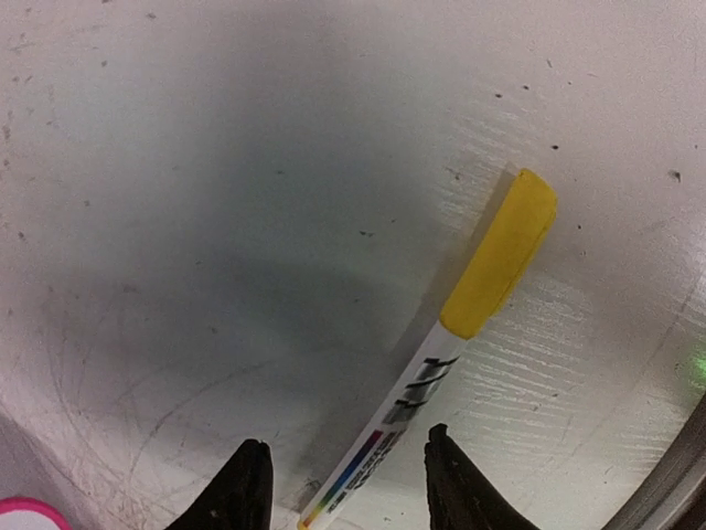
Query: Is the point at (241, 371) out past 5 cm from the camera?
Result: yes
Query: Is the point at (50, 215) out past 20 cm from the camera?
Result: no
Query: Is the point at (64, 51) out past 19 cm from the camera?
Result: no
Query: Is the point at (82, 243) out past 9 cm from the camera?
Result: yes
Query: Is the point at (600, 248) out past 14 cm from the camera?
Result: no
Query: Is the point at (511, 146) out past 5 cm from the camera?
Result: yes
